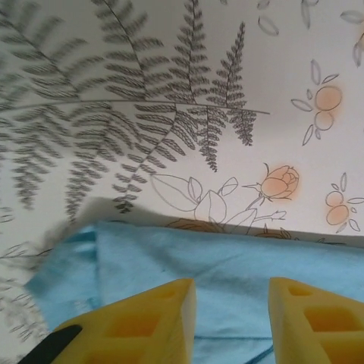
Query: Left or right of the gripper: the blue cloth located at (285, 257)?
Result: I'm going with right.
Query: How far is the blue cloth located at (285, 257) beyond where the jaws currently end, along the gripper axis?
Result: Estimated 48 mm.
